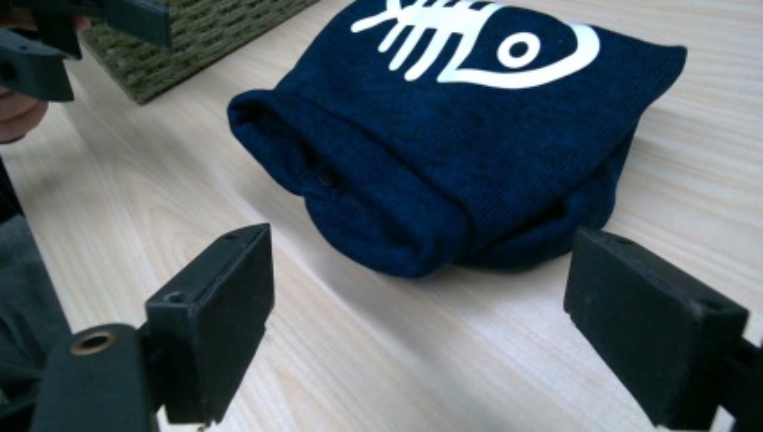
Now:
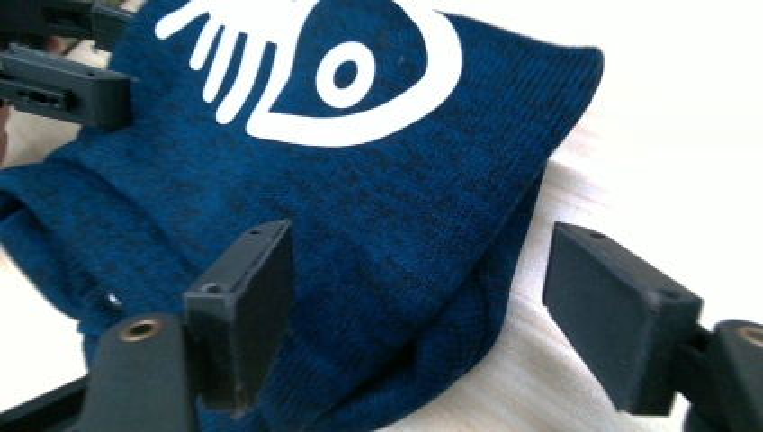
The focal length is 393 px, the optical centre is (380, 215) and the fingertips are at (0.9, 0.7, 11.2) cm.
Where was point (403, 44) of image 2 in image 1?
[561, 34]
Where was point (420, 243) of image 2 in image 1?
[576, 134]
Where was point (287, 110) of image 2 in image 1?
[474, 67]
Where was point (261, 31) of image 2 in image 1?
[448, 27]
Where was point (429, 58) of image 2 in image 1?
[578, 42]
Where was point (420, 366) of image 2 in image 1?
[571, 212]
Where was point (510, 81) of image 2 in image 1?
[632, 56]
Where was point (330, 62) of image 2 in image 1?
[506, 42]
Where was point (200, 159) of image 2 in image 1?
[393, 99]
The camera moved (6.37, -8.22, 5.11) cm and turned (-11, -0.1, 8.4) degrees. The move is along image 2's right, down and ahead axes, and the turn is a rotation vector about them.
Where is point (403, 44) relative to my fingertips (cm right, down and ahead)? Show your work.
In image 1: (561, 34)
Lens distortion: small
Without the rotation = (561, 34) rotated by (11, 0.1, -8.4) degrees = (547, -97)
Shift in x = 547 - 403 = 144 px
Pixels from centre = 547 - 380 = 167 px
Depth = (focal length × move right - pixels from centre × move ahead) / shift = (393 × 6.37 - 167 × 5.11) / 144 = (2503.41 - 853.37) / 144 = 1650.04 / 144 = 11.5 cm
Right of the camera = (x - centre x) × depth / focal length = (403 - 380) × 11.5 / 393 = 0.7 cm
Down from the camera = (y - centre y) × depth / focal length = (44 - 215) × 11.5 / 393 = -5.0 cm
From the fingertips = (right, down, depth) - fingertips = (0.7, -5.0, 11.5) - (0.9, 0.7, 11.2) = (-0.2, -5.7, 0.3) cm
Between the fingers? no
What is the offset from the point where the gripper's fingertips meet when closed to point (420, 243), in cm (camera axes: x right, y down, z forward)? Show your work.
In image 1: (576, 134)
Lens distortion: small
Without the rotation = (576, 134) rotated by (11, 0.1, -8.4) degrees = (570, 20)
Shift in y = 20 - 243 = -223 px
Pixels from centre = 20 - 215 = -195 px
Depth = (focal length × move down - pixels from centre × move ahead) / shift = (393 × (-8.22) - (-195) × 5.11) / (-223) = (-3230.46 - (-996.45)) / (-223) = -2234.01 / (-223) = 10.0 cm
Right of the camera = (x - centre x) × depth / focal length = (420 - 380) × 10.0 / 393 = 1.0 cm
Down from the camera = (y - centre y) × depth / focal length = (243 - 215) × 10.0 / 393 = 0.7 cm
From the fingertips = (right, down, depth) - fingertips = (1.0, 0.7, 10.0) - (0.9, 0.7, 11.2) = (0.1, 0.0, -1.2) cm
Between the fingers? yes
